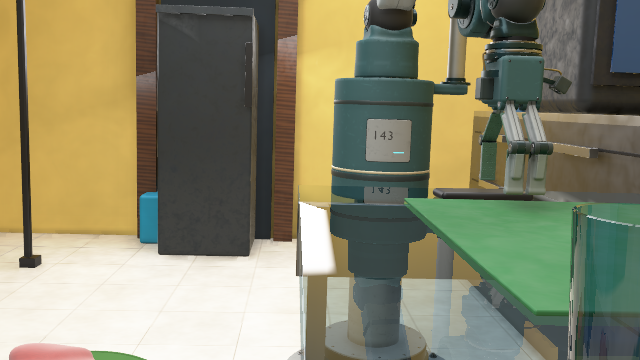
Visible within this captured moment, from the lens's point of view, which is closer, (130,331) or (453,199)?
(453,199)

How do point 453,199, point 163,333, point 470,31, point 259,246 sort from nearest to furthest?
point 453,199
point 470,31
point 163,333
point 259,246

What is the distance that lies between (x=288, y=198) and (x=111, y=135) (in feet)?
3.905

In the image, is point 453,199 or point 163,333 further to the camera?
point 163,333

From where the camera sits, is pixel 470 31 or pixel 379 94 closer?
pixel 470 31

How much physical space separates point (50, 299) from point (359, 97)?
1751mm

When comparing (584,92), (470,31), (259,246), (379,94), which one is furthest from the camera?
(259,246)

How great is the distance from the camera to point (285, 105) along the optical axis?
368.5 cm

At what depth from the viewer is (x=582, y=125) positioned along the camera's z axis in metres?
1.876

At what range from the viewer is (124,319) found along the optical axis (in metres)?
2.363

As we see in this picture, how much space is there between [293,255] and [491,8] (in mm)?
2640

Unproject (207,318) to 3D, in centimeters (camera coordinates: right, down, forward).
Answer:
(-45.6, 56.2, 240.2)

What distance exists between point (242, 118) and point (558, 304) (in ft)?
9.610

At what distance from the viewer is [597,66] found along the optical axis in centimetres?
183.1

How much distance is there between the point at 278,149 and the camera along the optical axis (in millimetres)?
3718

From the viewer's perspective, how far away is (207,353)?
206.7cm

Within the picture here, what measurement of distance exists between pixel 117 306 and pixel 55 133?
1691 millimetres

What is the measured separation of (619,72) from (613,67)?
0.084ft

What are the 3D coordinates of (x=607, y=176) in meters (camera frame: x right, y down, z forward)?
(0.834, -0.010, 1.718)

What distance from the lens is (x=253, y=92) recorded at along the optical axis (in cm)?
335.9

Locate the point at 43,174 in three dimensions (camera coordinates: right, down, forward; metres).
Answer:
(-1.758, -0.035, 3.767)

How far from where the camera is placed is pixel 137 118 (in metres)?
3.659

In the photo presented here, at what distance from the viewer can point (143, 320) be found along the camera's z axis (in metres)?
2.358
